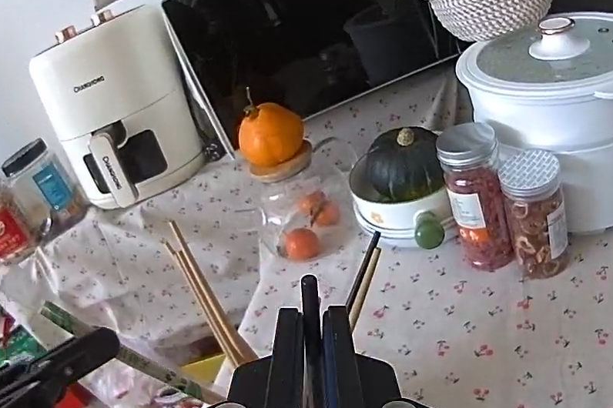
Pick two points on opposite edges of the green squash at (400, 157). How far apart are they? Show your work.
Physical size ≈ 8.5 cm
Opposite edges: (396, 129), (408, 200)
Size in pixels = √((408 - 396)² + (200 - 129)²) = 72 px
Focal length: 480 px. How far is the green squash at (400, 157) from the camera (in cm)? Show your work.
Depth = focal length × physical size / size in pixels = 480 × 8.5 / 72 = 56.7 cm
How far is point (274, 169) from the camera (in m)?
0.568
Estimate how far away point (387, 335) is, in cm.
46.0
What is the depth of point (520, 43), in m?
0.487
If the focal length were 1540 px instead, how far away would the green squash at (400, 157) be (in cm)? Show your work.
Depth = focal length × physical size / size in pixels = 1540 × 8.5 / 72 = 181.8 cm
